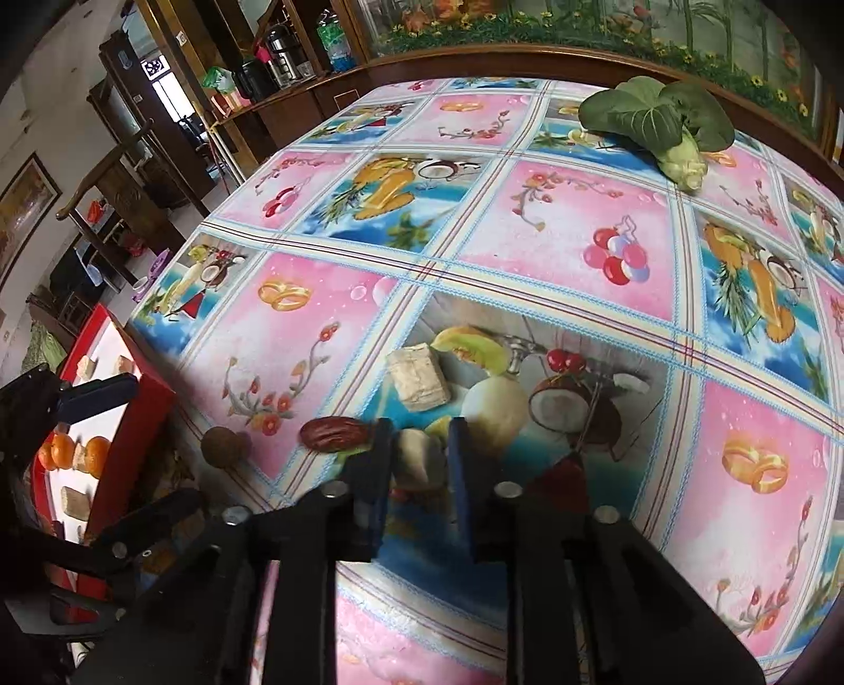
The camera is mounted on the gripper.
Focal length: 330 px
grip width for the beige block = 19 mm
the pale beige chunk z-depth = 114 mm
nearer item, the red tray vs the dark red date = The dark red date
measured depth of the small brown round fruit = 137 mm
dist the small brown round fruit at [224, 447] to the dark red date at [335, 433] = 66 mm
